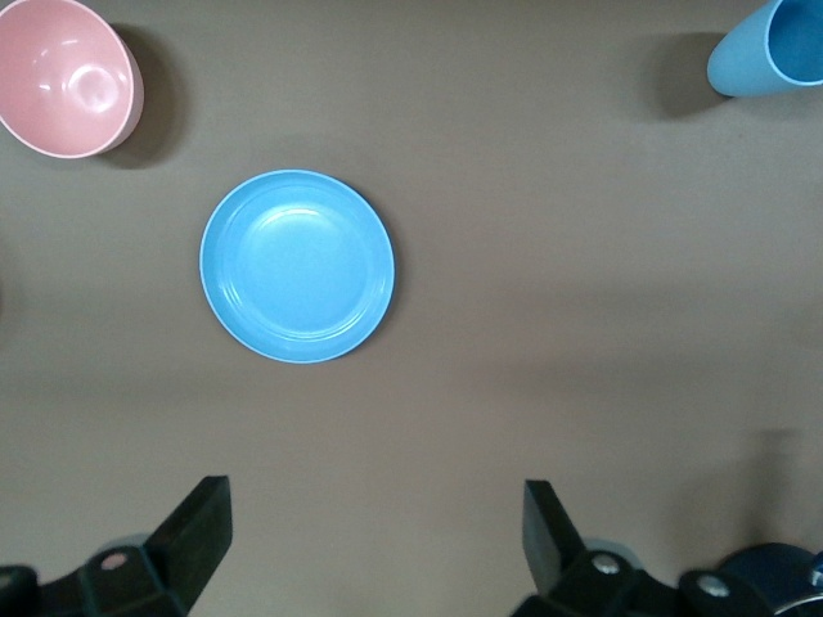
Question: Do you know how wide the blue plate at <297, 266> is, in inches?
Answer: 8

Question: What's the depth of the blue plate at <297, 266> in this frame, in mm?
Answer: 517

